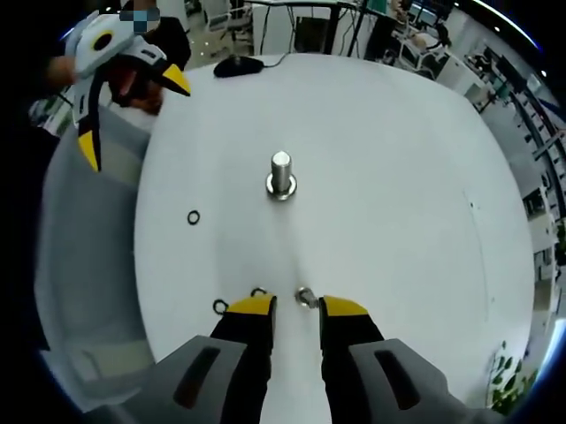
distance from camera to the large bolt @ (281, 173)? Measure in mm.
172 mm
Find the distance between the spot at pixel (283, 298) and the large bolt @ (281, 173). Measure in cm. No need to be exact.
13 cm
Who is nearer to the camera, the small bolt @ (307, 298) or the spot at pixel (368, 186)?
the small bolt @ (307, 298)
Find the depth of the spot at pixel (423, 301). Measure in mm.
186 mm
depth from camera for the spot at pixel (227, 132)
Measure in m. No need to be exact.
0.25 m
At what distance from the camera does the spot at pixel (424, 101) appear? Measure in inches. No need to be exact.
13 in
